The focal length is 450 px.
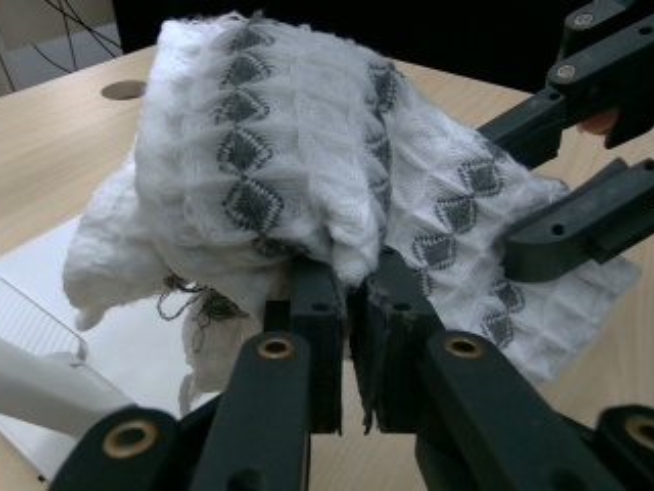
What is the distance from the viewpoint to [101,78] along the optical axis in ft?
1.520

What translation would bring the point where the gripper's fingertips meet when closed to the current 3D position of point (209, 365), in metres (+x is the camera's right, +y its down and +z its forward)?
(-0.036, 0.024, 0.004)

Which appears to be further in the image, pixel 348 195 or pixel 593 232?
pixel 593 232

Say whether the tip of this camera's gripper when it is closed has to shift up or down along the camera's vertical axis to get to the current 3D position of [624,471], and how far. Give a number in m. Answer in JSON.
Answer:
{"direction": "down", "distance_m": 0.019}

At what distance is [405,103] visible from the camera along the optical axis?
0.121 m

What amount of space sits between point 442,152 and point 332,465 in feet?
0.436

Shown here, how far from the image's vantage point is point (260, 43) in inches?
3.75

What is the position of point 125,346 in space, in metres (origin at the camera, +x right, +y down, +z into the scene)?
(-0.093, 0.046, 0.199)

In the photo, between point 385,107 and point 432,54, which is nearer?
point 385,107

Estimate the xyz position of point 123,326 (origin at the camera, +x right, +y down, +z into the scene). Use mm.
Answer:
(-97, 39, 207)

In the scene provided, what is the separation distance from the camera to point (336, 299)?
81 mm

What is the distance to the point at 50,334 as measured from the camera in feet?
0.638

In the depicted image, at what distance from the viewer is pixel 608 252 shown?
0.117 meters

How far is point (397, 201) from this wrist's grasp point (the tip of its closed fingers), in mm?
27

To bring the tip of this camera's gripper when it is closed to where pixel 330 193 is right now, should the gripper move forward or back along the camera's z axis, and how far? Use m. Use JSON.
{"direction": "back", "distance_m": 0.026}

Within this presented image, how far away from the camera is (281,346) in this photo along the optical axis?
0.233ft

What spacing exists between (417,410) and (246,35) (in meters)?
0.084

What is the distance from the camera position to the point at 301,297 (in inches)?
3.20

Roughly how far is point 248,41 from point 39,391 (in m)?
0.103

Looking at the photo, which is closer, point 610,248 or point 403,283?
point 403,283

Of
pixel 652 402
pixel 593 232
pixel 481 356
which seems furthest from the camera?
pixel 652 402

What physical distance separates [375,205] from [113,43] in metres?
1.713

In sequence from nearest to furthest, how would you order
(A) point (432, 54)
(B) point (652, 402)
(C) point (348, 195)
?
(C) point (348, 195), (B) point (652, 402), (A) point (432, 54)

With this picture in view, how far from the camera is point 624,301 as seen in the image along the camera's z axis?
0.862 feet

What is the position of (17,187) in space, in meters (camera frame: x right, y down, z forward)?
(-0.226, -0.043, 0.311)

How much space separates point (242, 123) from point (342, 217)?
0.027 metres

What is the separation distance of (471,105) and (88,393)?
42.4 cm
